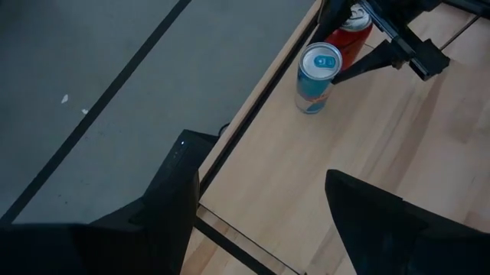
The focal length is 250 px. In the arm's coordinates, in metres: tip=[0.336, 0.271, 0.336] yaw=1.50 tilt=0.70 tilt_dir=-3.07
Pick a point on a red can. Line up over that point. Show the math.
Red can: at (347, 38)
Going straight down, the gripper lands at: (276, 216)
Error right in the image ≈ 0.108 m
Error up in the image ≈ 0.227 m
Image right, in the arm's axes = (cos(yaw), sin(yaw)) = (cos(1.50), sin(1.50)) = (0.071, 0.997)
Image up, in the arm's axes = (-sin(yaw), cos(yaw)) = (-0.997, 0.071)
Move = error right × image right + error up × image up = 0.108 × (0.071, 0.997) + 0.227 × (-0.997, 0.071) = (-0.219, 0.124) m
New position = tip + move = (0.336, 0.271) + (-0.219, 0.124) = (0.117, 0.395) m
Length of the move = √((-0.219)² + 0.124²) = 0.252 m
Lined up before the move (within 0.02 m)? 0.252 ≥ 0.02, so no
